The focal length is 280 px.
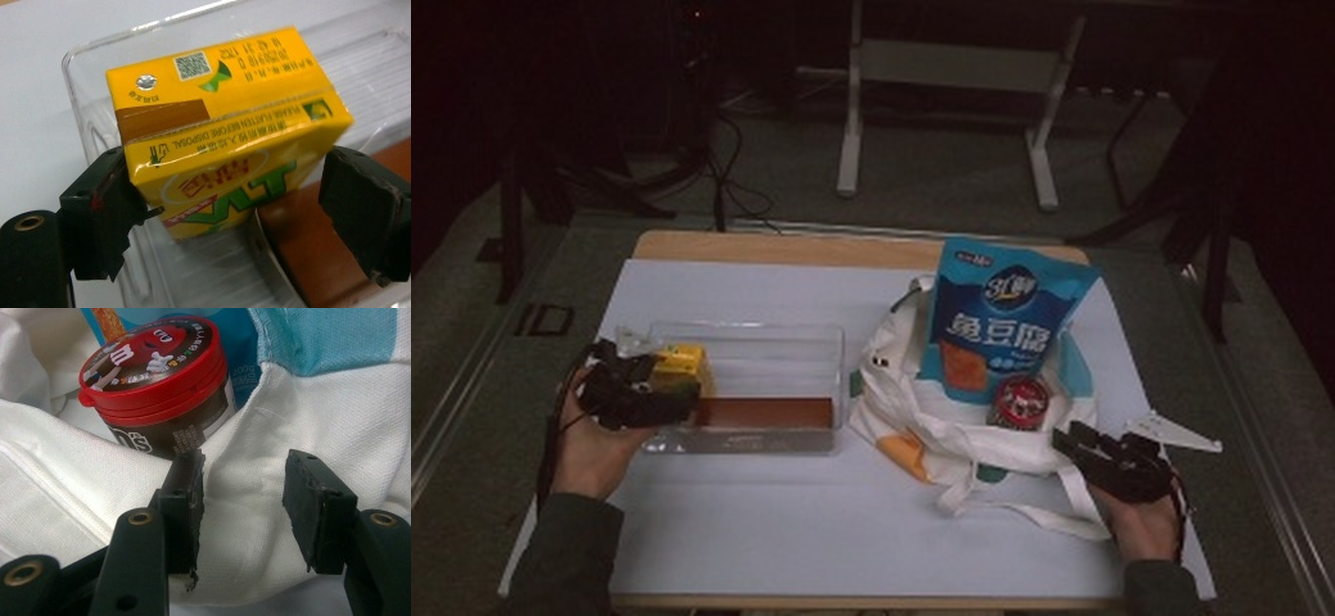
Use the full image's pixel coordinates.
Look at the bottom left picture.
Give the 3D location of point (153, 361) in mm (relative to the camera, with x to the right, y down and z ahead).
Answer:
(-20, -40, 110)

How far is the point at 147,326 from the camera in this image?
0.443ft

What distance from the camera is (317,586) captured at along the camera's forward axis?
0.318ft

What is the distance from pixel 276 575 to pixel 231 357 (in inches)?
4.61

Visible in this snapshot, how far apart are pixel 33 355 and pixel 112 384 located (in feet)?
0.524

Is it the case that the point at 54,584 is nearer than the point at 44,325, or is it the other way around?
the point at 54,584

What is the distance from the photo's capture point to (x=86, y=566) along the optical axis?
0.067m

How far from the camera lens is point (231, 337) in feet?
0.482

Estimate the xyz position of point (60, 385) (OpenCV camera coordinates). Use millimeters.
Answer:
(-129, -68, 253)

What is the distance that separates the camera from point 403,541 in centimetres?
6.0

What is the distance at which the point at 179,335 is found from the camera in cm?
11.9

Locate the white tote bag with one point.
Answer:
[304, 404]

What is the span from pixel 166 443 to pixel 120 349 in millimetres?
54

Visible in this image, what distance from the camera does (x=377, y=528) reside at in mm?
64

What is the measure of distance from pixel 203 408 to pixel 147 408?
23mm

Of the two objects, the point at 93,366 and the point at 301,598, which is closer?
the point at 301,598

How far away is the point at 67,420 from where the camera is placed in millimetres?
246

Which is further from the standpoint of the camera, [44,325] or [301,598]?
[44,325]
